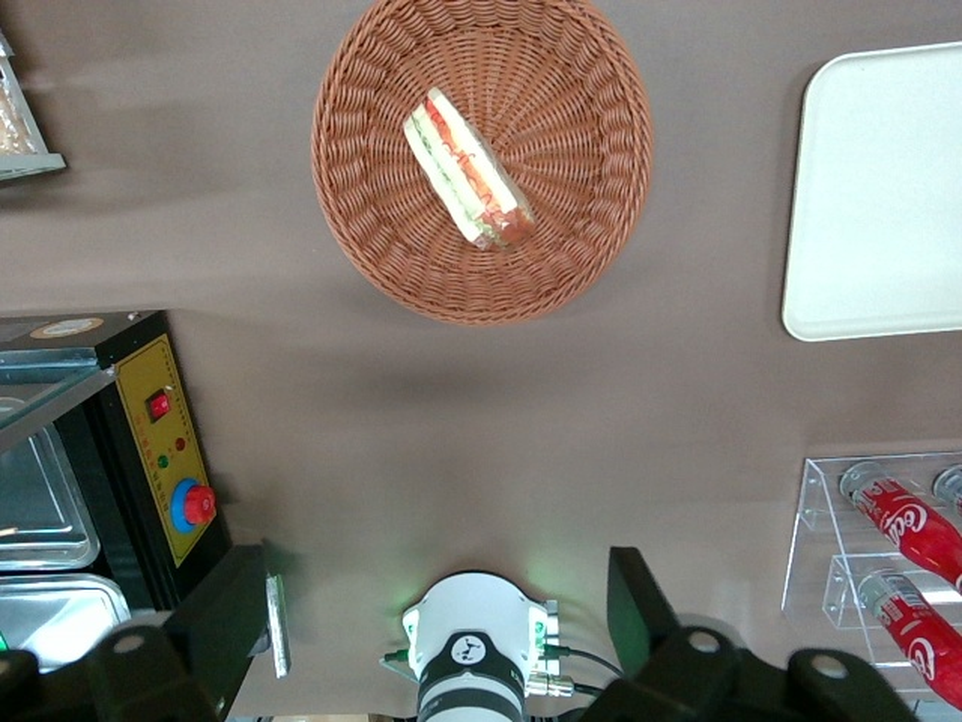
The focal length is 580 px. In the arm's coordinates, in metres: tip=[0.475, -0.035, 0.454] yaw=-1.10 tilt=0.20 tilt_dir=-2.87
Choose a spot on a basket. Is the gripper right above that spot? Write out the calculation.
Basket: pixel (570, 241)
Spot straight below the gripper: (487, 263)
Error right in the picture: about 0.080 m
Error up in the picture: about 0.023 m
Picture right, in the arm's axes = (cos(yaw), sin(yaw)) = (cos(-1.10), sin(-1.10)) = (0.454, -0.891)
Picture up, in the arm's axes = (-sin(yaw), cos(yaw)) = (0.891, 0.454)
Move = error right * picture right + error up * picture up = 0.080 * (0.454, -0.891) + 0.023 * (0.891, 0.454) = (0.057, -0.061) m
Goal = tip + move = (0.475, -0.035) + (0.057, -0.061) = (0.532, -0.096) m
Distance to move = sqrt(0.057^2 + (-0.061)^2) = 0.083 m
Lined up (within 0.02 m)? 0.083 >= 0.02, so no
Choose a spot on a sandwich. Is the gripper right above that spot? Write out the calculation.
Sandwich: pixel (468, 167)
Spot straight below the gripper: (487, 263)
Error right in the picture: about -0.012 m
Error up in the picture: about 0.094 m
Picture right, in the arm's axes = (cos(yaw), sin(yaw)) = (cos(-1.10), sin(-1.10)) = (0.454, -0.891)
Picture up, in the arm's axes = (-sin(yaw), cos(yaw)) = (0.891, 0.454)
Move = error right * picture right + error up * picture up = -0.012 * (0.454, -0.891) + 0.094 * (0.891, 0.454) = (0.078, 0.053) m
Goal = tip + move = (0.475, -0.035) + (0.078, 0.053) = (0.553, 0.018) m
Distance to move = sqrt(0.078^2 + 0.053^2) = 0.094 m
Lined up (within 0.02 m)? 0.094 >= 0.02, so no
